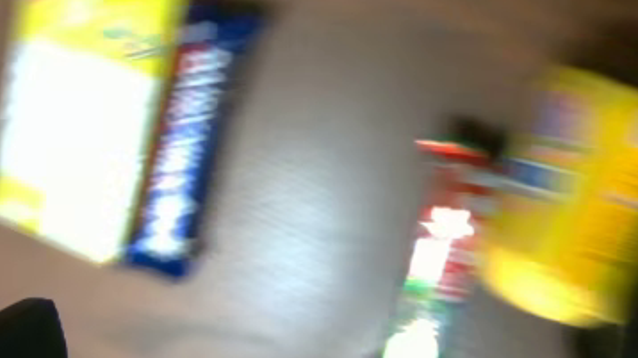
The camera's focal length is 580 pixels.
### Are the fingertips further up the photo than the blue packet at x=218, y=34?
no

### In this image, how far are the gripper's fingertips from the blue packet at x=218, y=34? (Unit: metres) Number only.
0.199

